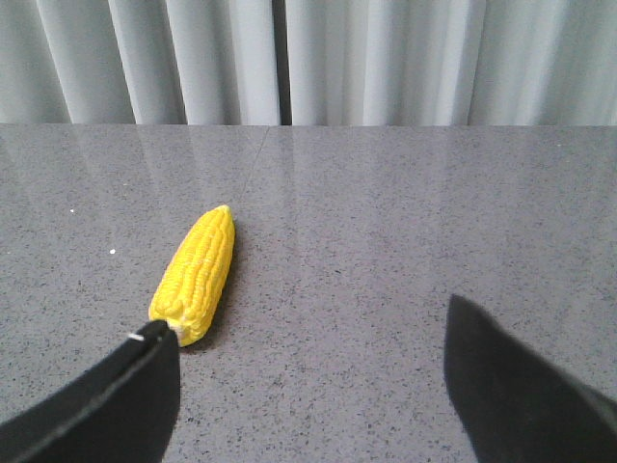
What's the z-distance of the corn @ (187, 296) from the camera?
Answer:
Seen from the camera, the corn @ (187, 296) lies at a depth of 0.357 m.
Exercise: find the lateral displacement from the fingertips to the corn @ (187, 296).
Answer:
Lining my fingers up with the corn @ (187, 296) takes a sideways move of 0.093 m to the left.
